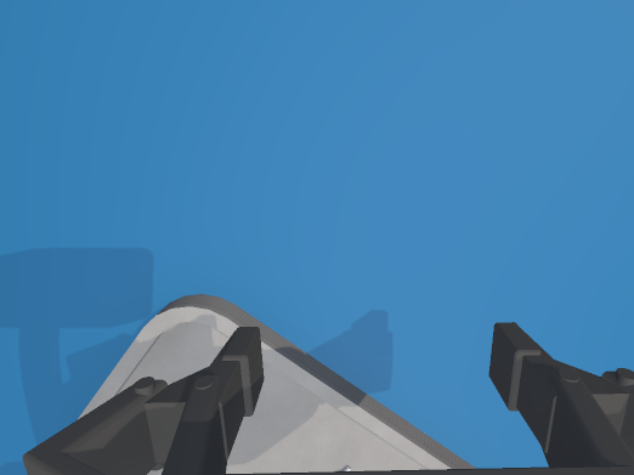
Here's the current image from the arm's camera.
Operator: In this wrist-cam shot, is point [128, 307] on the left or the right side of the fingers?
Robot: Left
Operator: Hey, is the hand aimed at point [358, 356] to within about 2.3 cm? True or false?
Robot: False
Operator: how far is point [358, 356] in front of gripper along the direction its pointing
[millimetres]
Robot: 61 mm
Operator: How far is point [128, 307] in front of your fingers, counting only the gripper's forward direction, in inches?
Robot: 2.5 in
